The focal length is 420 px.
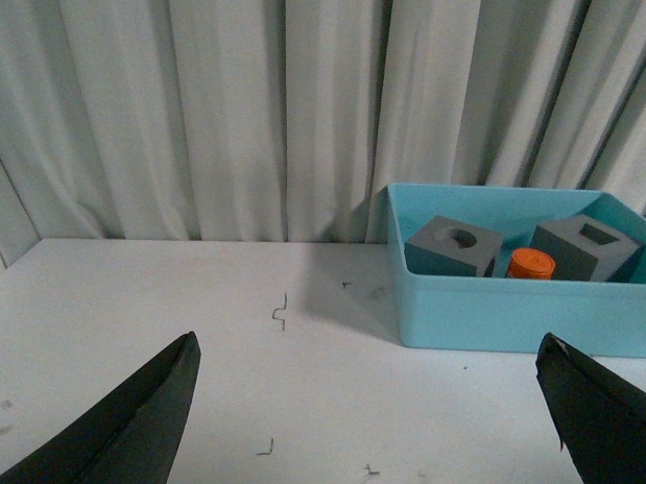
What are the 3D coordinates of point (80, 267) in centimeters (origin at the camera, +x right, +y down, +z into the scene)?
(-34.9, 3.7, 59.5)

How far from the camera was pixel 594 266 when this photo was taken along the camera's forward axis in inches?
18.88

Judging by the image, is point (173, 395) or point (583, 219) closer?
point (173, 395)

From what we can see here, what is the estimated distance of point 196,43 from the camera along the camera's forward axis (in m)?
0.489

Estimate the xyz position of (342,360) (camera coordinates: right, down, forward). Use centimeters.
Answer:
(2.2, 12.9, 45.1)

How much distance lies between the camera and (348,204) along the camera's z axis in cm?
62.4

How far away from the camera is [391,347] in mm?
467

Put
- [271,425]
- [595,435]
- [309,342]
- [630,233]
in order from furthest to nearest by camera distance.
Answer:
[630,233] → [309,342] → [271,425] → [595,435]

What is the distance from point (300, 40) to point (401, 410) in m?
0.418

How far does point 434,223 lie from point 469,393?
0.706 ft

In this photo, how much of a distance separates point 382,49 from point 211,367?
1.378ft

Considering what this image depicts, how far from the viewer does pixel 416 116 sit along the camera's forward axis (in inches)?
21.35

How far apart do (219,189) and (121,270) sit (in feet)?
0.593

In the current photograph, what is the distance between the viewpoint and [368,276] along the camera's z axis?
581 mm

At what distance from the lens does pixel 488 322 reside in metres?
0.435

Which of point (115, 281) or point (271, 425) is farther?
point (115, 281)

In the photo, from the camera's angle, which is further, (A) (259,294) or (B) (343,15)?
(A) (259,294)

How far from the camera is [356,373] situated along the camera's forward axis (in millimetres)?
435

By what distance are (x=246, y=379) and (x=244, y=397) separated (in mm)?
24

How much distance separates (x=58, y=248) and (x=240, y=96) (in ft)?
1.241

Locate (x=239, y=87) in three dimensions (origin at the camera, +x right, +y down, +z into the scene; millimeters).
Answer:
(-104, -193, 521)

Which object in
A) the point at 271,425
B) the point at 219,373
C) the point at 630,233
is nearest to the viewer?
the point at 271,425

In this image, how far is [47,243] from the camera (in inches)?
25.62
